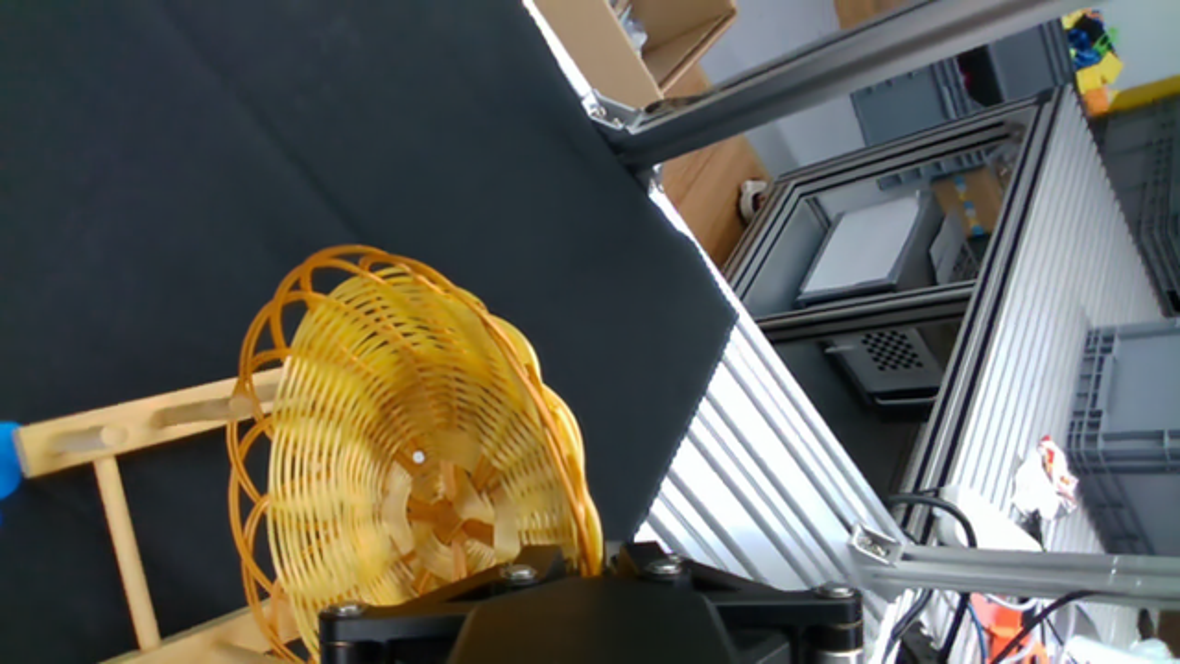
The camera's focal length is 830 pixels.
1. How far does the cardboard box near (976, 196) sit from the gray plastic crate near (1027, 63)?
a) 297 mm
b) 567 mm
b)
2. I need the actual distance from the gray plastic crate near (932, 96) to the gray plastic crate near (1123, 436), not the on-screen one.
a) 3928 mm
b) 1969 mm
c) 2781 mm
b)
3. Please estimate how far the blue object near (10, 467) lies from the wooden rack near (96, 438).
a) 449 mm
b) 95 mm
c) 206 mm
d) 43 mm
d)
